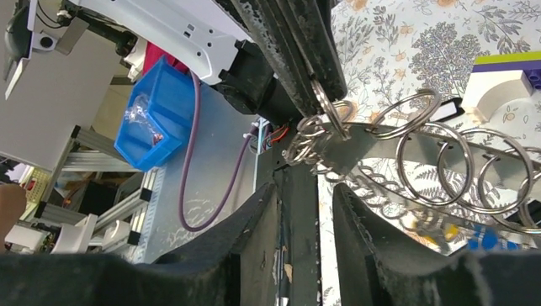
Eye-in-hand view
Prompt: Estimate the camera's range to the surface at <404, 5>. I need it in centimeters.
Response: 50.7 centimeters

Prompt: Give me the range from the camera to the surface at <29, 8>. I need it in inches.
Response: 26.8 inches

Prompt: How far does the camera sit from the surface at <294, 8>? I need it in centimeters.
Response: 9.7 centimeters

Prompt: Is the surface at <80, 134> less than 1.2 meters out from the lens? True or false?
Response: false

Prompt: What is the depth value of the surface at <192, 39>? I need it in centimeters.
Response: 46.0 centimeters

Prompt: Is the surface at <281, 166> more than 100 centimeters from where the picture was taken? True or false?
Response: false

